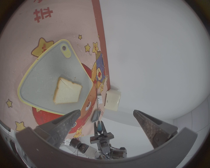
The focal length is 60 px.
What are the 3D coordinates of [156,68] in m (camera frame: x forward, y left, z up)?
(0.351, -0.411, 0.120)

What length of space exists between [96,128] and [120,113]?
4.184ft

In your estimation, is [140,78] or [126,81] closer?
[140,78]

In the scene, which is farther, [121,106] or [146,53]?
[121,106]

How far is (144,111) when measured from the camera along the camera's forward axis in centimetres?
96.5

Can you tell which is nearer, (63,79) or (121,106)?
(63,79)

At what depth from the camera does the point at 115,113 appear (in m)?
1.290

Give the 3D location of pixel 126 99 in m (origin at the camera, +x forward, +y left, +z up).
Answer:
(0.852, -0.332, -0.244)

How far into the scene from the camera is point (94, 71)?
12.69 inches

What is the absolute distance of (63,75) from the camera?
0.151 m

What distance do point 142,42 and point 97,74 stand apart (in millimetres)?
359

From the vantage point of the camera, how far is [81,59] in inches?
8.07

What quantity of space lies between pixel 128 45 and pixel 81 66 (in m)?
0.326

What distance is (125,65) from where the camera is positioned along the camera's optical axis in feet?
1.468

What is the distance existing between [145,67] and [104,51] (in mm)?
336

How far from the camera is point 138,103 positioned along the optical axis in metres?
0.833

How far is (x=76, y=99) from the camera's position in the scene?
0.681ft
